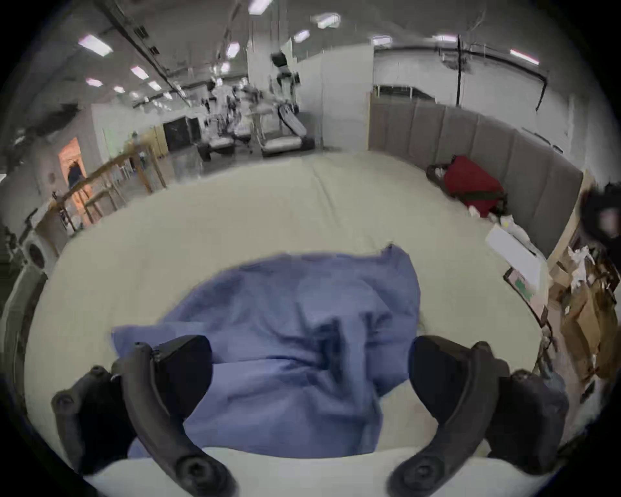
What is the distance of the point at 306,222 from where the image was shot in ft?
1.23

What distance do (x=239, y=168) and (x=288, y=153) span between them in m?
1.63

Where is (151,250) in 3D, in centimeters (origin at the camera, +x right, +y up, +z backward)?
(-36.6, -0.4, -31.8)

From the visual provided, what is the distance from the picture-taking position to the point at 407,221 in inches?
14.99

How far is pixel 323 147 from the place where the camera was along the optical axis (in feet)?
9.79

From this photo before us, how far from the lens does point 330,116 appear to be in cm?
253.8

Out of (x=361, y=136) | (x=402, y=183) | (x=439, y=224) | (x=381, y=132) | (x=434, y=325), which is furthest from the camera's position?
(x=361, y=136)

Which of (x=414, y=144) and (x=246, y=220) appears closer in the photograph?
(x=246, y=220)

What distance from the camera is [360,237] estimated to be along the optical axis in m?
0.34

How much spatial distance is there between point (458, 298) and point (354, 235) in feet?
0.72

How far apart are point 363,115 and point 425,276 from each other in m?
2.72

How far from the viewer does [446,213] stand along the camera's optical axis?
0.42 m

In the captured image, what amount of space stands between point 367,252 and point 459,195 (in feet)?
1.65

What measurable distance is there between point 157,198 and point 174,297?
0.60 meters

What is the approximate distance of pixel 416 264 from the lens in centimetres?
28.4

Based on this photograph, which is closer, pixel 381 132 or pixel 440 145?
pixel 440 145

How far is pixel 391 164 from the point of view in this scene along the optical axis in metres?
0.71

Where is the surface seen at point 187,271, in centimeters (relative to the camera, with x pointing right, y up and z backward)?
(-21.6, -3.9, -27.6)

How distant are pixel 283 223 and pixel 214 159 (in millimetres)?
3526

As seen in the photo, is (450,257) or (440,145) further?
(440,145)

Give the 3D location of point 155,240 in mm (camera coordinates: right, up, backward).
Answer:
(-378, 21, -344)

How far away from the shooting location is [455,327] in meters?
0.19

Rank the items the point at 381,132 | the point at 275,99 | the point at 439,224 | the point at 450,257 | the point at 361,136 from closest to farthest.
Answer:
the point at 450,257, the point at 439,224, the point at 381,132, the point at 275,99, the point at 361,136
